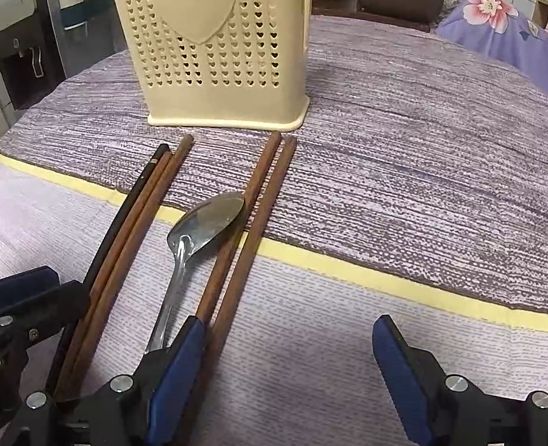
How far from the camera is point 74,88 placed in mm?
349

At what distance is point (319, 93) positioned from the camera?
26.9 cm

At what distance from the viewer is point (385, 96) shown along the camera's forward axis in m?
0.265

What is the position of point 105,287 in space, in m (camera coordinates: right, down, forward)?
(-0.084, 0.031, 0.140)

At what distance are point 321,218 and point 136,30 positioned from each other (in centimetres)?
18.7

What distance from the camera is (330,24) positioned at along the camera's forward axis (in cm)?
46.5

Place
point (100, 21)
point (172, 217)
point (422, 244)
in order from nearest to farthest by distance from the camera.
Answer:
point (422, 244), point (172, 217), point (100, 21)

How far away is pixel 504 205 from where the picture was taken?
168 millimetres

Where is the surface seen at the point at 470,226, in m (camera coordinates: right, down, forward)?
(0.114, 0.001, 0.159)

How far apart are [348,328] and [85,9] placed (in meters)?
0.949

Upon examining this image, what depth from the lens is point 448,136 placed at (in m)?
0.219

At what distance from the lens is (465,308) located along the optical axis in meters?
0.125

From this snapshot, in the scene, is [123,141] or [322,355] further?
[123,141]

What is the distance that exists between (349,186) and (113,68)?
1.306 feet

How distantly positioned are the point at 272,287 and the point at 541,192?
211 mm

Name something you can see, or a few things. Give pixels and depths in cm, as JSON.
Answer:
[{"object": "purple striped cloth", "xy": [442, 154], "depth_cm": 20.4}, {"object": "spoon", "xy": [198, 237], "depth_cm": 14.4}]

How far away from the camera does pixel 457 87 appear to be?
0.954 ft

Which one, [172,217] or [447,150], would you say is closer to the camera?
[172,217]
